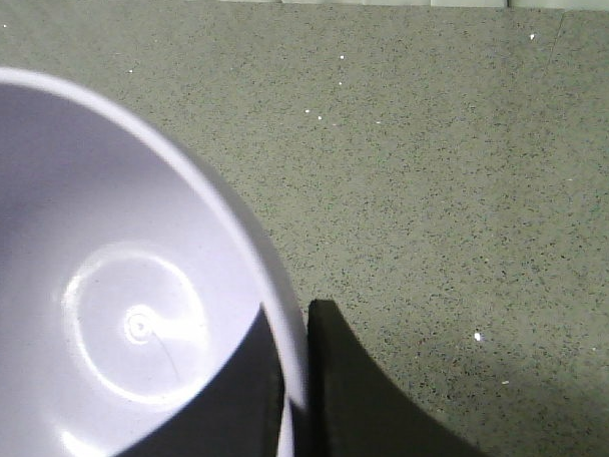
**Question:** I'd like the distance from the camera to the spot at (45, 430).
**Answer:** 15.7 cm

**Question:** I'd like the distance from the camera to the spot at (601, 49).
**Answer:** 52.5 cm

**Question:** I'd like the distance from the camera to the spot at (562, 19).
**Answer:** 56.2 cm

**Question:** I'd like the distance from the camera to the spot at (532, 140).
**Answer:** 49.3 cm

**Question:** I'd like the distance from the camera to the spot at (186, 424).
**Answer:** 6.9 cm

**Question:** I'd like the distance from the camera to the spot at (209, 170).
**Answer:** 10.5 cm

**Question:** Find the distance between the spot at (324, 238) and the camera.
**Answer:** 50.8 cm

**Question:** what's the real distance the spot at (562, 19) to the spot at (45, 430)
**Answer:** 62.5 cm

